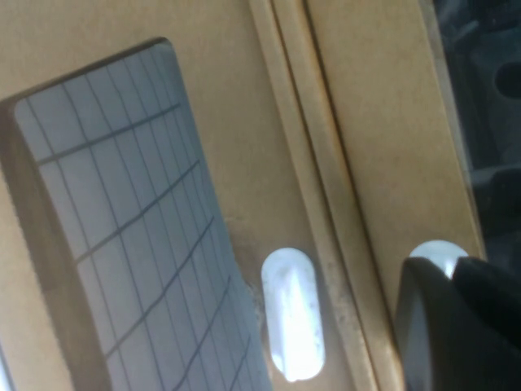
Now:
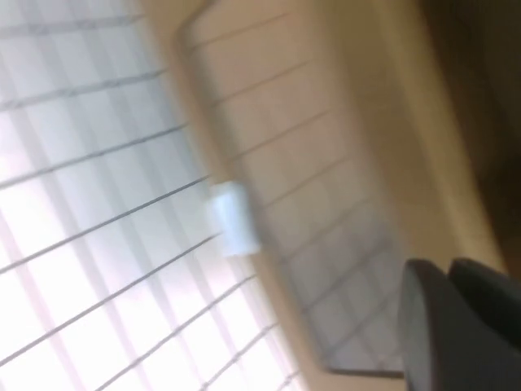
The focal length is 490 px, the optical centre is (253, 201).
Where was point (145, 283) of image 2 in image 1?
out of view
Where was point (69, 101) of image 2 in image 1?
out of view
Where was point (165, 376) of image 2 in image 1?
out of view
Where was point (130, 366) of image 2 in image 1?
out of view
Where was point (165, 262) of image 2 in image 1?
out of view
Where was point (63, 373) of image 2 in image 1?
out of view
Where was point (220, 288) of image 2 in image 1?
out of view
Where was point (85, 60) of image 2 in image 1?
out of view
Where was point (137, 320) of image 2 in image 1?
out of view
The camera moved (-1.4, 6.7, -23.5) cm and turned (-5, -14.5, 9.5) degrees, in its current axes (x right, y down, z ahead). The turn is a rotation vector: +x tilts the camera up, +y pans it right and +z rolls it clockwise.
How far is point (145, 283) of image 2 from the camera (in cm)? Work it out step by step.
Match in image 1: out of view, so can't triangulate
Depth ≈ 37.4 cm
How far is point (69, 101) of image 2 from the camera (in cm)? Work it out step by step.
Match in image 1: out of view, so can't triangulate
Depth ≈ 36.8 cm
